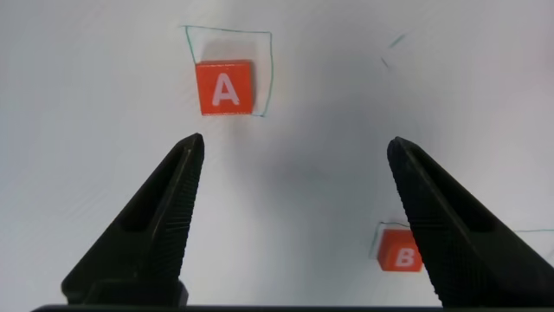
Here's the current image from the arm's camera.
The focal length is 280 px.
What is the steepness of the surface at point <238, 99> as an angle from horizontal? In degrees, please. 5
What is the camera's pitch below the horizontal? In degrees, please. 66
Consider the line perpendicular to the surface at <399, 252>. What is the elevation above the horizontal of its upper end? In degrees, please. 89
